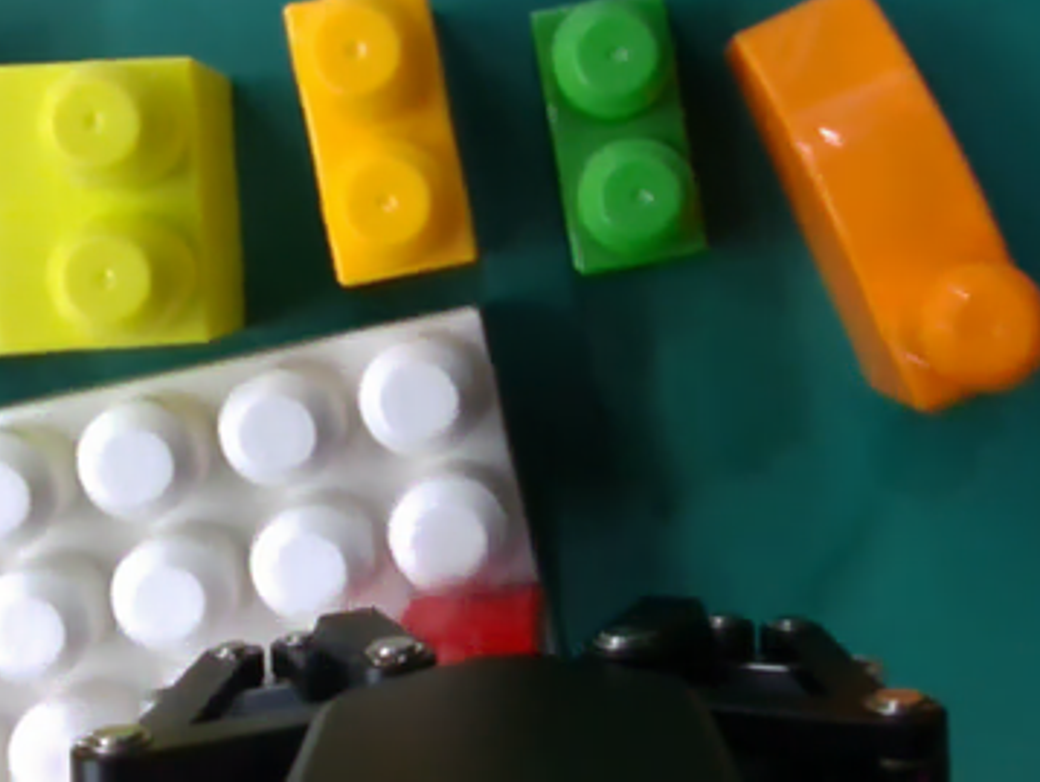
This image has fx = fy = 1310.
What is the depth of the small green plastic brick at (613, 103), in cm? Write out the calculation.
Physical size ≈ 5.9 cm
Edge pixels: (596, 2), (641, 263)
Size in the image = √((641 − 596)² + (263 − 2)²) = 265 px
Depth = focal length × physical size / size in the image = 1310 × 5.9 / 265 = 29.2 cm
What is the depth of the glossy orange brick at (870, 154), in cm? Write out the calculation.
Physical size ≈ 9.6 cm
Edge pixels: (802, 6), (980, 392)
Size in the image = √((980 − 802)² + (392 − 6)²) = 425 px
Depth = focal length × physical size / size in the image = 1310 × 9.6 / 425 = 29.6 cm
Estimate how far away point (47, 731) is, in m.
0.298
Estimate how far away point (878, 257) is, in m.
0.290
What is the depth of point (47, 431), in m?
0.300
